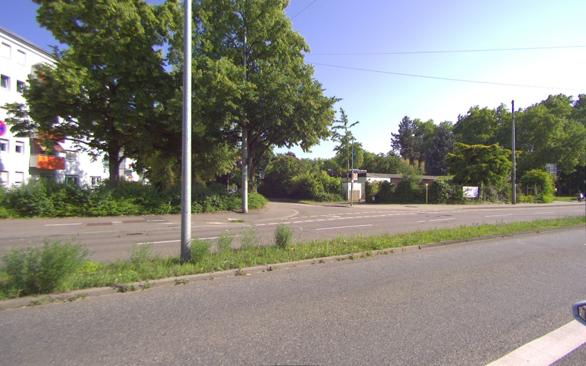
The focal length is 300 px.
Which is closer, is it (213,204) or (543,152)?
(213,204)

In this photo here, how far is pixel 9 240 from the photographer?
894 centimetres

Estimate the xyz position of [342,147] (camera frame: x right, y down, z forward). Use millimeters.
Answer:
(6568, -5110, 41800)

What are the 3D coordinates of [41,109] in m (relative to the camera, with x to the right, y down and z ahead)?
(-13.68, -3.91, 16.17)

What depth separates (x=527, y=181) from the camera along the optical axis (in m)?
37.3

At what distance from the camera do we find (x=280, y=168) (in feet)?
143

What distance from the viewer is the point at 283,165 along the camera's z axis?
43.3m

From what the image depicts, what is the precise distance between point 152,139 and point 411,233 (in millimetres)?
19751

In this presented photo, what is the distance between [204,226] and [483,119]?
78.7m

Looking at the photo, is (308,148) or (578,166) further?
(578,166)

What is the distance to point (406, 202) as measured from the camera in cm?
2826

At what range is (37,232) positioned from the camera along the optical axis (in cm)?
981

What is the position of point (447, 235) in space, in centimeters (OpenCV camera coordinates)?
(424, 134, 838)

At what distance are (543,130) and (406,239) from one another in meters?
69.5

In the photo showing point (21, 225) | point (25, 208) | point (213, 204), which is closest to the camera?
point (21, 225)

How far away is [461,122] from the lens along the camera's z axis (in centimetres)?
7406

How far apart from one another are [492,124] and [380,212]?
69164 millimetres

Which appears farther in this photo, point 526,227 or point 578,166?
point 578,166

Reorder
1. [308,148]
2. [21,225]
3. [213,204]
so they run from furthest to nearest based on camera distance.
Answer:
[308,148] → [213,204] → [21,225]

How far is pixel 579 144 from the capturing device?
5854 centimetres

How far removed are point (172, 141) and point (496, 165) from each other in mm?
32820

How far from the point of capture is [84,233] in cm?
1012

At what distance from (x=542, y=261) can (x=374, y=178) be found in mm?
28155
